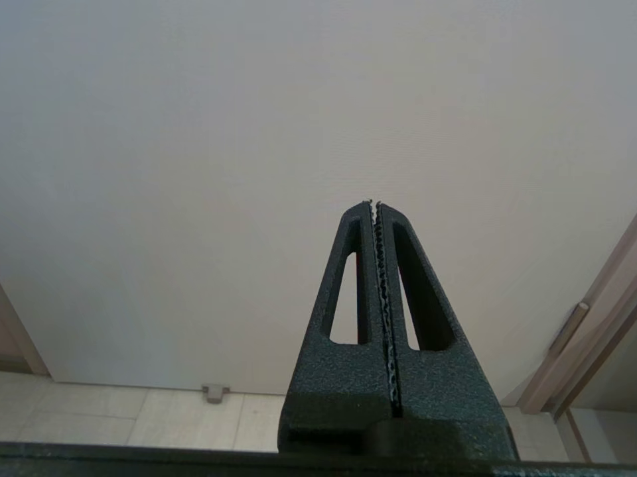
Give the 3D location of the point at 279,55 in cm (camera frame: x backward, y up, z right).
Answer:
(-44.1, 18.9, -4.1)

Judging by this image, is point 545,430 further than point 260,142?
Yes

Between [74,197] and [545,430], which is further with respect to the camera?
[545,430]

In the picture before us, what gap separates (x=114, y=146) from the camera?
516 millimetres

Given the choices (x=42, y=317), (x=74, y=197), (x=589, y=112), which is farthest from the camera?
(x=42, y=317)

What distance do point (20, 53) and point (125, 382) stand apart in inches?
24.35

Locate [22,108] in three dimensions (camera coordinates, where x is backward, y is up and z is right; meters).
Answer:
(-0.491, 0.149, -0.337)

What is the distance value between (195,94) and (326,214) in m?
0.216

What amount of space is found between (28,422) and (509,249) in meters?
0.878

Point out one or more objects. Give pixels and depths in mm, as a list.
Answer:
- floor (103, 410): 799 mm

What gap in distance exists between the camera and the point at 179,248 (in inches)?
24.32

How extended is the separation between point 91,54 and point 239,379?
23.37 inches

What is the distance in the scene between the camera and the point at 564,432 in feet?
2.626

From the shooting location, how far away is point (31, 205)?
1.898ft

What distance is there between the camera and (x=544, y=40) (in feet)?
1.366

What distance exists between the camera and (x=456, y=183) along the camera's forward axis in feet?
1.726

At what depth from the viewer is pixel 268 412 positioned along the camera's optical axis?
2.657 ft

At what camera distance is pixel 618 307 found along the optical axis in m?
0.632
